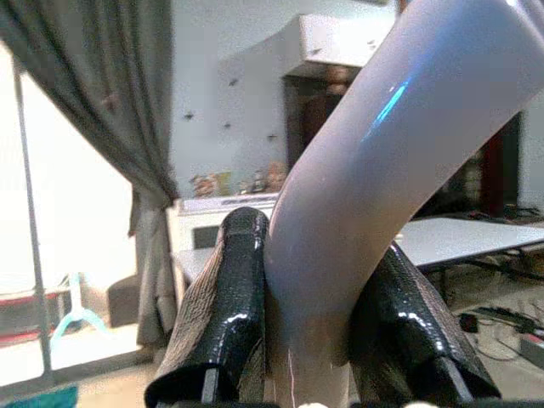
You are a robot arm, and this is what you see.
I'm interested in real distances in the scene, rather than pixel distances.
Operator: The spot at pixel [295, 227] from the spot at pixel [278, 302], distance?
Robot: approx 1.6 centimeters
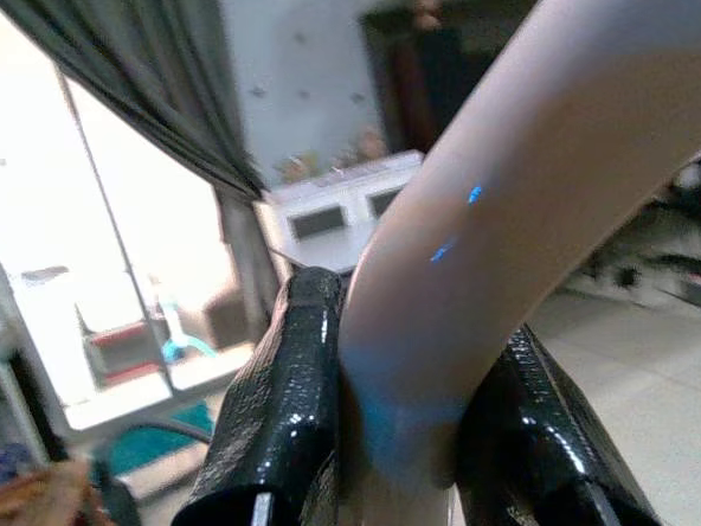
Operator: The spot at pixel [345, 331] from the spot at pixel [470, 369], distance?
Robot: approx 1.7 centimeters
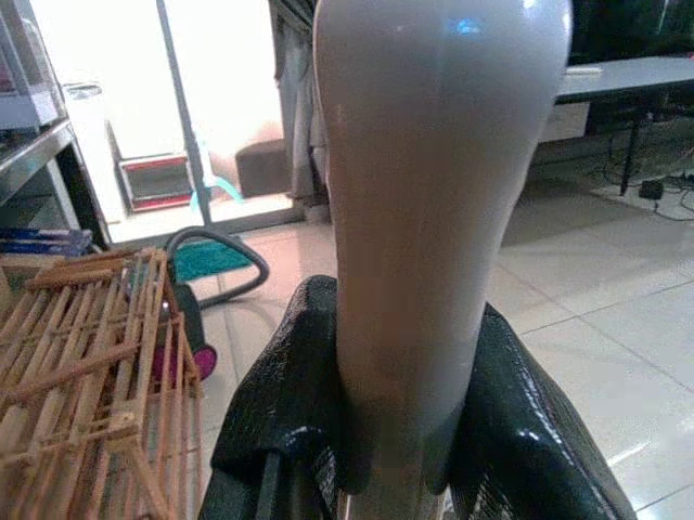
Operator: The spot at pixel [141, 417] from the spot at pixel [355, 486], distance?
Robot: approx 57.7 centimeters
